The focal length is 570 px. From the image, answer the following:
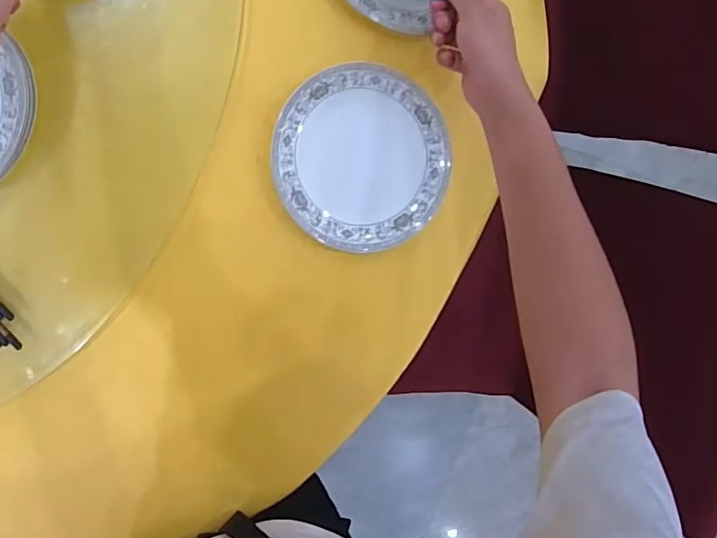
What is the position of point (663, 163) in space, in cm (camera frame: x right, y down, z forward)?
(96.0, -31.9, 153.0)

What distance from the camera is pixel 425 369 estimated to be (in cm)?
90.1

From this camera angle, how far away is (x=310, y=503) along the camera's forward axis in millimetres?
630

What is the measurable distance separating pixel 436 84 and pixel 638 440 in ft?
1.246

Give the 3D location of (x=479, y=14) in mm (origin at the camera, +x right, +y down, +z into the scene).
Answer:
(114, -208, 437)

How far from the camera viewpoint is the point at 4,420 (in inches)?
19.47

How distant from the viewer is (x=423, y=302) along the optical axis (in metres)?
0.603

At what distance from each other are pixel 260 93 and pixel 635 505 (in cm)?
44.0

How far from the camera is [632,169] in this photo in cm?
156.0

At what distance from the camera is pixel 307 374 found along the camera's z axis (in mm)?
575

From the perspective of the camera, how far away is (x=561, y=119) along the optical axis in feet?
2.862

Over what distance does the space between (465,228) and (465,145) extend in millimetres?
86

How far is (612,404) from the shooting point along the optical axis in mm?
345

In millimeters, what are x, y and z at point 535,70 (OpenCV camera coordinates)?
(206, -211, 574)

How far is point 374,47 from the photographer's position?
52.4 centimetres
